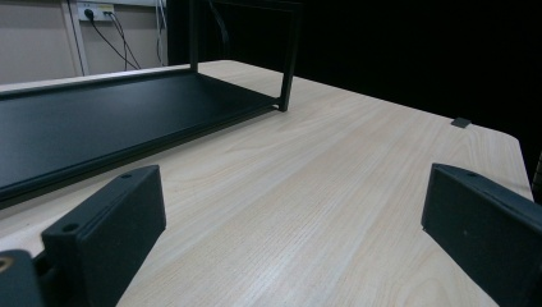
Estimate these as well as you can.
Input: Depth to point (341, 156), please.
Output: 30.8 cm from the camera.
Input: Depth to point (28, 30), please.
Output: 120.4 cm from the camera.
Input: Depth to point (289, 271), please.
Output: 16.8 cm from the camera.
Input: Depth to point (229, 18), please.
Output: 139.4 cm from the camera.
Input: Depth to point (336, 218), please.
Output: 21.6 cm from the camera.
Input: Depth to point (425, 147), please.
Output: 35.3 cm from the camera.
